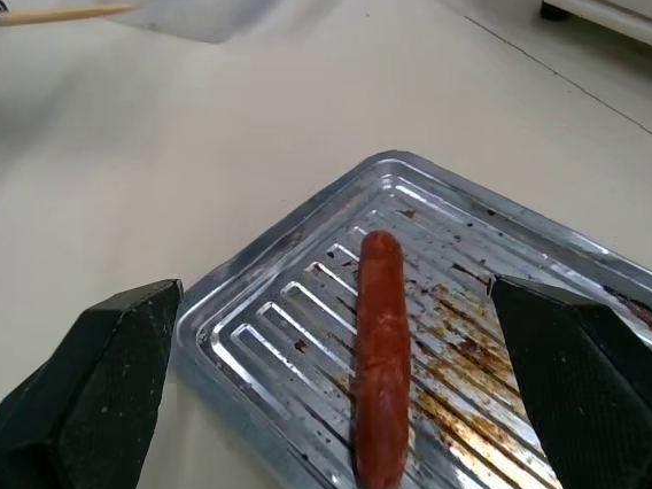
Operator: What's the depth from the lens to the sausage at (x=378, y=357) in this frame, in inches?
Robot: About 5.8 in from the camera.
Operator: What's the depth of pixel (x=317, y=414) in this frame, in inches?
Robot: About 5.7 in from the camera.
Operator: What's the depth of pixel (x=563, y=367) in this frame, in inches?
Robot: About 2.9 in from the camera.
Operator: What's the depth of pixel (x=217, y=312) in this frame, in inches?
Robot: About 6.8 in from the camera.
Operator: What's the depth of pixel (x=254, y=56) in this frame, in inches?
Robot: About 12.3 in from the camera.
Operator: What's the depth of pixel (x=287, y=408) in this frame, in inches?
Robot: About 5.8 in from the camera.
